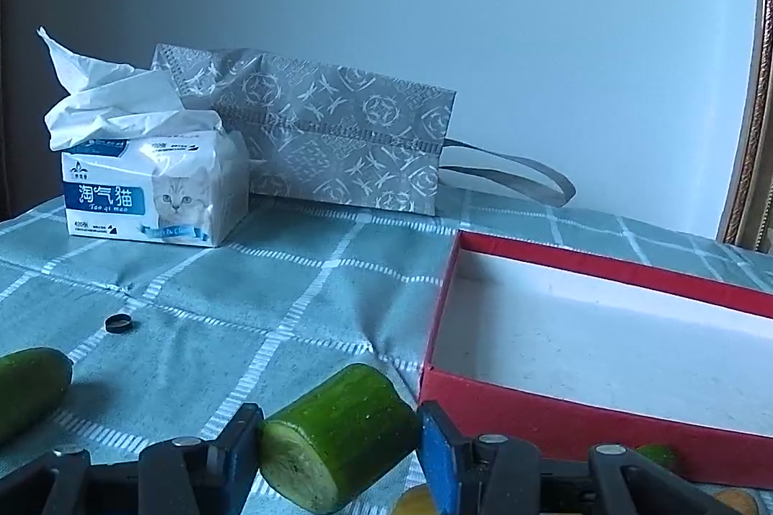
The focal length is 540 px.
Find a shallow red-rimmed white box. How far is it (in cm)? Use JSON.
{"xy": [563, 350], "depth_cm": 29.8}
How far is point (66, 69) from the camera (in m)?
0.363
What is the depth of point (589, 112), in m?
0.683
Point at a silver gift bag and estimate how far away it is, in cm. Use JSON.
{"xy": [339, 135], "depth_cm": 48.3}
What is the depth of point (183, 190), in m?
0.369
